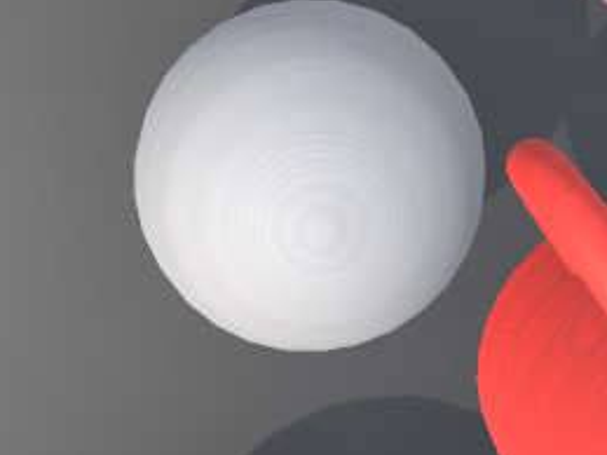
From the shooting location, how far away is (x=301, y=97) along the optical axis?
224mm

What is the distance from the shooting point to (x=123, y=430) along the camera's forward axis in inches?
12.01

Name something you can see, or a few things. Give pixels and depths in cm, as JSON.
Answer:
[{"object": "ball", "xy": [310, 174], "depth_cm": 22.1}]

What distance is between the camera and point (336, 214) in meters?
0.22

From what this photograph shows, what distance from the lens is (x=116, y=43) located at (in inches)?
10.92

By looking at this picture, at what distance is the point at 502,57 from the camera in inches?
11.19
